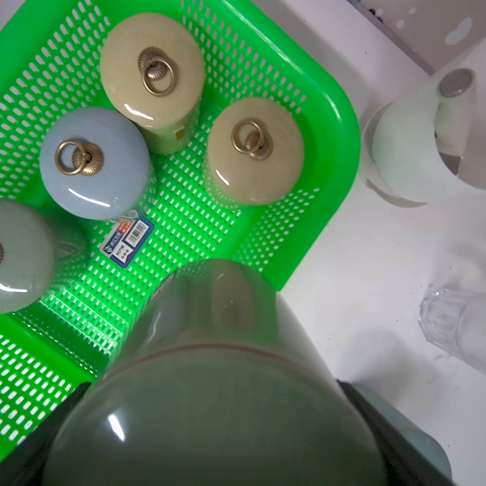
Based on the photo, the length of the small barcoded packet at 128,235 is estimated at 6cm.
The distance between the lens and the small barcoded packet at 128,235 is 29cm.
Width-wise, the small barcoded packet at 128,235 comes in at 4cm.
